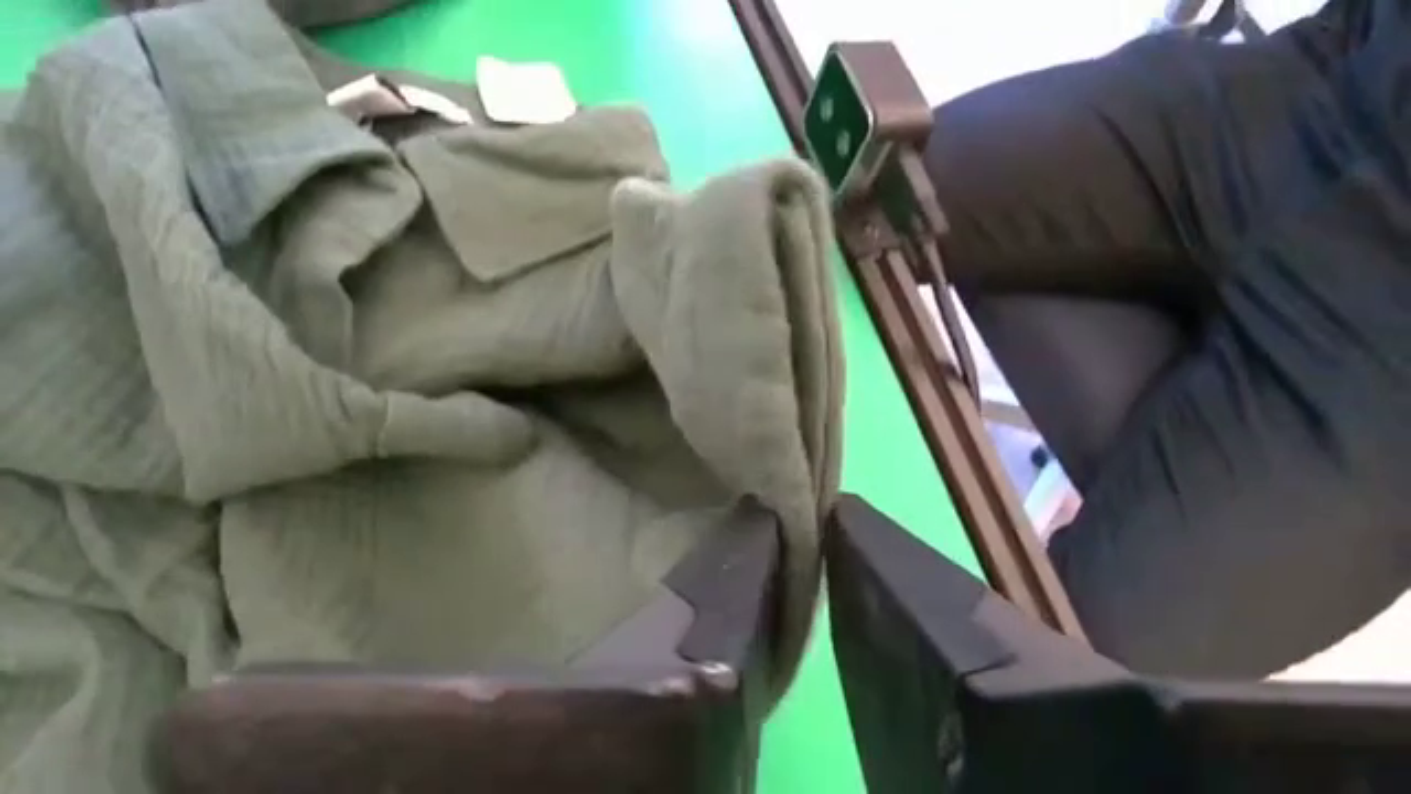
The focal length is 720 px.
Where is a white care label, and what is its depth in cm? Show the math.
Location: (525, 98)
Opposite edges: (479, 91), (569, 91)
Size in pixels = 569 − 479 = 90 px
Physical size ≈ 3.7 cm
Distance from the camera = focal length × physical size / size in pixels = 720 × 3.7 / 90 = 29.6 cm
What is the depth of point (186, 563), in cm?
17.9
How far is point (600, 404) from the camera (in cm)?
19.9
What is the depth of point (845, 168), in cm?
27.4
